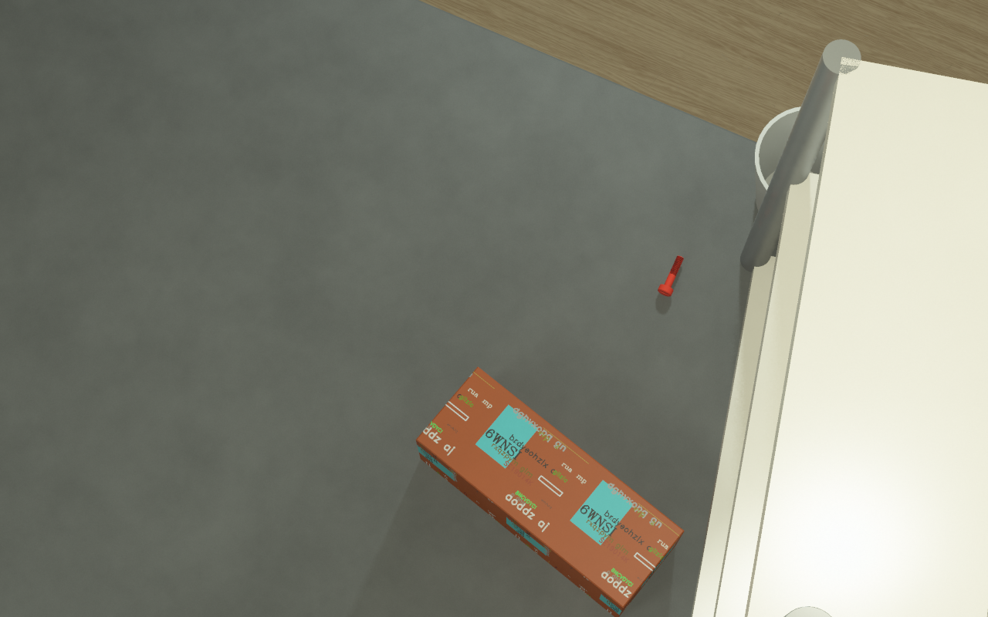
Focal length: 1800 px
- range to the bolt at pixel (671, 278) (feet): 5
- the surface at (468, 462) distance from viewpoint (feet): 4
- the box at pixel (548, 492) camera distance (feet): 4
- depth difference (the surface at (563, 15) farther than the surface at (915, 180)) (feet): 4
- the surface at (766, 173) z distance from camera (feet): 5
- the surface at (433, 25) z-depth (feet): 5
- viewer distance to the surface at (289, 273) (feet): 5
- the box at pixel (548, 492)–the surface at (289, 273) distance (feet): 1
